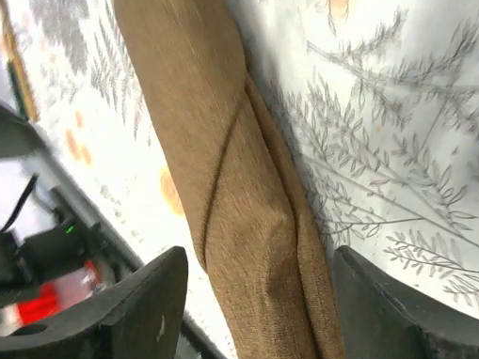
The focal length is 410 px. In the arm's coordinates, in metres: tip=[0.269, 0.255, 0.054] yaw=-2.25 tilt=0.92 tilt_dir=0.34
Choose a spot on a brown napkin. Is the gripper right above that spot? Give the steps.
Brown napkin: at (259, 250)
Spot straight below the gripper: (343, 212)
Offset right in the picture: about -0.024 m
Offset up in the picture: about -0.018 m
Picture right, in the arm's axes = (cos(yaw), sin(yaw)) = (cos(-2.25), sin(-2.25)) = (-0.628, -0.778)
Picture up, in the arm's axes = (-sin(yaw), cos(yaw)) = (0.778, -0.628)
Move = offset right * picture right + offset up * picture up = -0.024 * (-0.628, -0.778) + (-0.018) * (0.778, -0.628) = (0.001, 0.030) m
Target = tip + move = (0.269, 0.255) + (0.001, 0.030) = (0.270, 0.285) m
Length of the move = sqrt(0.001^2 + 0.030^2) = 0.030 m
Lined up (within 0.02 m)? 0.030 >= 0.02, so no
